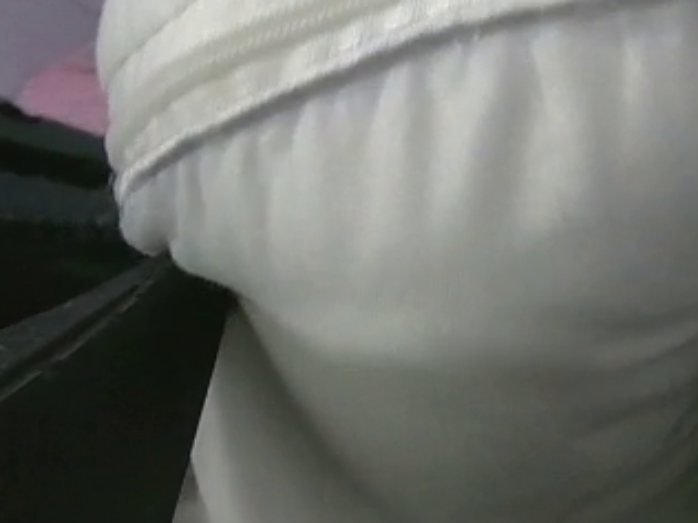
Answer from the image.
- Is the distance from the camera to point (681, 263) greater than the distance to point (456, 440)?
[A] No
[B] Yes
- [A]
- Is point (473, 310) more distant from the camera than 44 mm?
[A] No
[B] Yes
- [B]
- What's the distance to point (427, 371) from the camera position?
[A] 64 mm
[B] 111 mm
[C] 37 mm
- [B]
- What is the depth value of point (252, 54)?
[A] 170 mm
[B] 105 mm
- [B]
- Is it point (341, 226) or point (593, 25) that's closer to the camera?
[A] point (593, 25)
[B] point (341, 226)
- [A]
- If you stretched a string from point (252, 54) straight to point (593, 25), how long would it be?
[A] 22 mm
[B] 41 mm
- [B]
